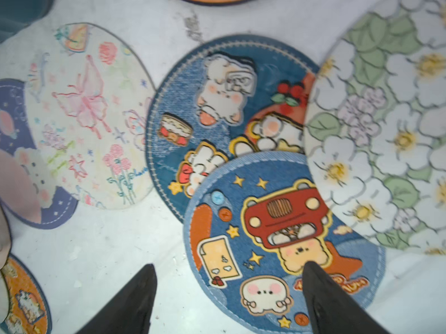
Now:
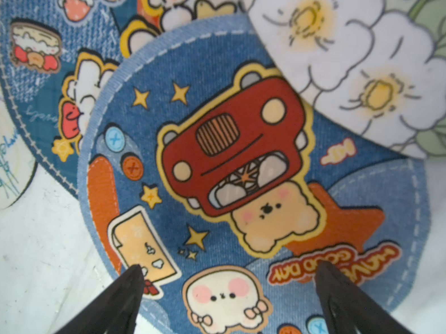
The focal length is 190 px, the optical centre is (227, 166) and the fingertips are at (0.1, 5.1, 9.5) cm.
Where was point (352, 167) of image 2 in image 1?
[349, 237]
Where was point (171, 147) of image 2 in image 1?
[251, 208]
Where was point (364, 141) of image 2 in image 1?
[352, 230]
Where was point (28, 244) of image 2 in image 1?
[128, 234]
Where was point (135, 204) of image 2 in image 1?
[221, 234]
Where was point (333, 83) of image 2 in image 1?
[341, 202]
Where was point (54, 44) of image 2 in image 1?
[187, 131]
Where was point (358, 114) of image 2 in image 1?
[351, 218]
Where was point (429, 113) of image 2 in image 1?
[384, 226]
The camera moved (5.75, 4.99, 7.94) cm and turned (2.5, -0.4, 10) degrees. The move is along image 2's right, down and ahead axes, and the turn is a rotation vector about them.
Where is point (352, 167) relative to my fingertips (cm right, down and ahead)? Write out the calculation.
Same point in image 1: (349, 237)
Lens distortion: small, but non-square pixels can throw off triangulation
Estimated depth ≈ 8.7 cm
Right of the camera = (x - centre x) · depth / focal length = (352 - 227) · 8.7 / 190 = 5.7 cm
Down from the camera = (y - centre y) · depth / focal length = (167 - 166) · 8.7 / 190 = 0.0 cm
Offset = (right, down, depth) - fingertips = (5.7, 0.0, 8.7) - (0.1, 5.1, 9.5) = (5.6, -5.1, -0.8) cm
Between the fingers? no
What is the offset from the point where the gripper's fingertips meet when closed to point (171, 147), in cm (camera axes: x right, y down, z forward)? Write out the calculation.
Same point in image 1: (251, 208)
Lens distortion: small
Without the rotation = (251, 208) rotated by (-2.5, 0.4, -10) degrees = (260, 212)
Parallax in x = 260 - 171 = 89 px
Pixels from centre = 260 - 227 = 33 px
Depth = (focal length · move right - pixels from centre · move ahead) / parallax = (190 · 5.75 - 33 · 7.94) / 89 = (1092.5 - 262.02) / 89 = 830.48 / 89 = 9.3 cm
Right of the camera = (x - centre x) · depth / focal length = (171 - 227) · 9.3 / 190 = -2.7 cm
Down from the camera = (y - centre y) · depth / focal length = (147 - 166) · 9.3 / 190 = -0.9 cm
Offset = (right, down, depth) - fingertips = (-2.7, -0.9, 9.3) - (0.1, 5.1, 9.5) = (-2.8, -6.0, -0.2) cm
Between the fingers? no
